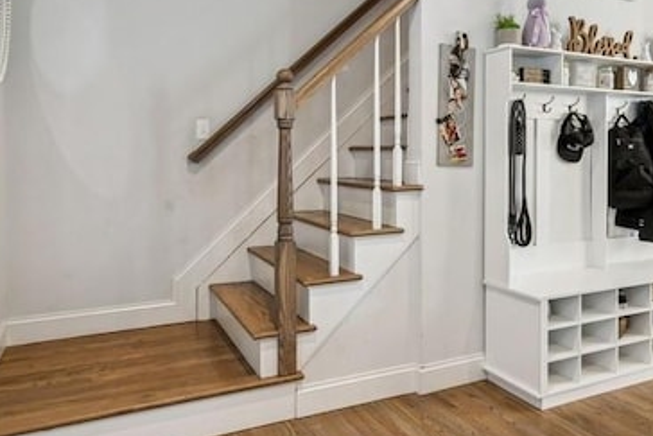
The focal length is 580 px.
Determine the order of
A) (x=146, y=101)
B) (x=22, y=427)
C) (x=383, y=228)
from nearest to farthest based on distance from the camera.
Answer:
(x=22, y=427), (x=383, y=228), (x=146, y=101)

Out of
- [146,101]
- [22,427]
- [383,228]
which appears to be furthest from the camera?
[146,101]

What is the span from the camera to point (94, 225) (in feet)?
10.9

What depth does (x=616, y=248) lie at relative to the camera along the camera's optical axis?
3.43 metres

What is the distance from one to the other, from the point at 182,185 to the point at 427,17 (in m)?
1.70

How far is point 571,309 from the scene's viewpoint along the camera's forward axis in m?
2.82

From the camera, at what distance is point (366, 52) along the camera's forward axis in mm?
3804

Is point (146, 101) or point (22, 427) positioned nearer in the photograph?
point (22, 427)

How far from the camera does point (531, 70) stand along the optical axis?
9.33ft

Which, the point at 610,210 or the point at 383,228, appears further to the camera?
the point at 610,210

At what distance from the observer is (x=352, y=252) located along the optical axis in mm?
2734

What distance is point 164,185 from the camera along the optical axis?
343cm

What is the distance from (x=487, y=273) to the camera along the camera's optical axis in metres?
2.99

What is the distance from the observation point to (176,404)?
2.48m

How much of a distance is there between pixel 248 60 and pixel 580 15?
1.98 m

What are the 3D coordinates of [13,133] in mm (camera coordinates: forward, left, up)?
(3103, 1598, 445)

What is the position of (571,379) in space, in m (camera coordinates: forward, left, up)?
(2.82, -1.18, -0.77)

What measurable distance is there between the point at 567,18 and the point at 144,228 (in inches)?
106

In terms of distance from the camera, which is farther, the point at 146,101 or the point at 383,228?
the point at 146,101

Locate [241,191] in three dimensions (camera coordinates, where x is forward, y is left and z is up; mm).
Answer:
(3585, 507, 173)

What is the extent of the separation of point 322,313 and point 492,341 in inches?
37.0

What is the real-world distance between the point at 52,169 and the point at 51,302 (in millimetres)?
701

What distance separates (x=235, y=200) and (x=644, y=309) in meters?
2.35
